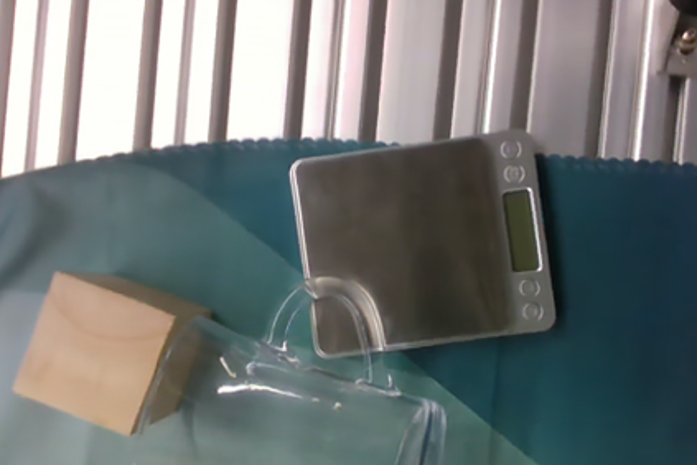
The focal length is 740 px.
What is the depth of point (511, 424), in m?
0.395
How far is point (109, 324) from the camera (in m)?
0.343
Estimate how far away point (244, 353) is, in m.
0.398
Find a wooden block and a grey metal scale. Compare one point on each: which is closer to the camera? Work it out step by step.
Wooden block: pixel (109, 324), depth ≈ 34.3 cm
Grey metal scale: pixel (421, 225), depth ≈ 38.2 cm
Compare the depths: 34.3 < 38.2
Closer to the camera: wooden block
